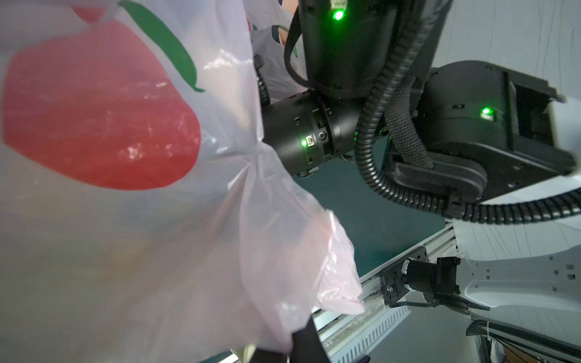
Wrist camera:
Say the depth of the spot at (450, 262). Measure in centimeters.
Roughly 39 centimetres from the viewpoint.

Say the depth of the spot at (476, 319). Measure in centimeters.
Roughly 63 centimetres from the viewpoint.

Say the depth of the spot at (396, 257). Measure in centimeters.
Roughly 48 centimetres from the viewpoint.

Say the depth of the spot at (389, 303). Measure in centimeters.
Roughly 43 centimetres from the viewpoint.

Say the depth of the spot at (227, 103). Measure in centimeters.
Roughly 9 centimetres from the viewpoint.

